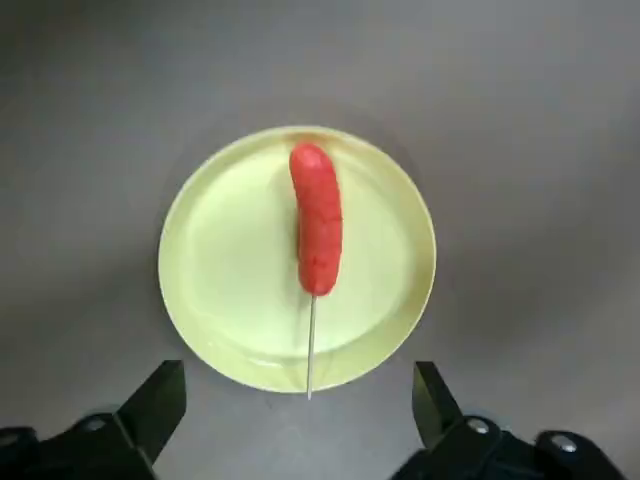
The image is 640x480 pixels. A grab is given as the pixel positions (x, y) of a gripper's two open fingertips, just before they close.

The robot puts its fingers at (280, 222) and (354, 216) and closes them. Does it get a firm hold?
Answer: Yes

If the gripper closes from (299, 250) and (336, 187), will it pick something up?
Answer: No

